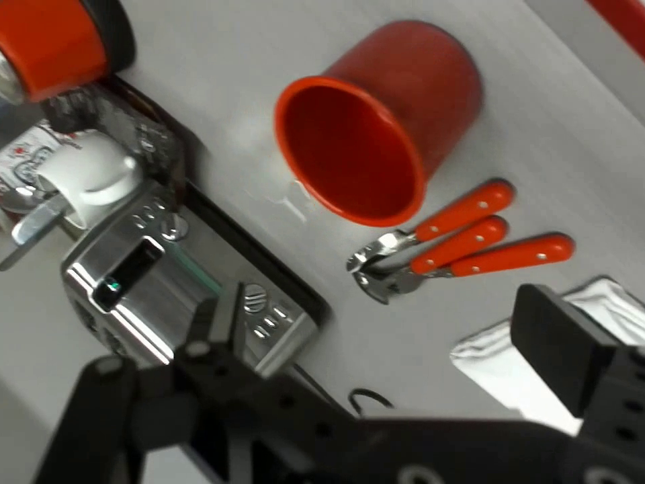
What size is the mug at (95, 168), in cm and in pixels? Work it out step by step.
Actual size ≈ 8.7 cm
Endpoints: (65, 196), (121, 146)
Size in the image = √((121 − 65)² + (196 − 146)²) = 75 px
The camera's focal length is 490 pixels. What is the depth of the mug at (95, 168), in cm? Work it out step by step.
Distance from the camera = focal length × actual size ÷ size in the image = 490 × 8.7 ÷ 75 = 56.8 cm
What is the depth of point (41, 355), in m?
0.769
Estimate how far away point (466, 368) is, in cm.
42.8
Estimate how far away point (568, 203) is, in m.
0.286
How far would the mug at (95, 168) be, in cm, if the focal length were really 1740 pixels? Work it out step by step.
Distance from the camera = focal length × actual size ÷ size in the image = 1740 × 8.7 ÷ 75 = 201.8 cm
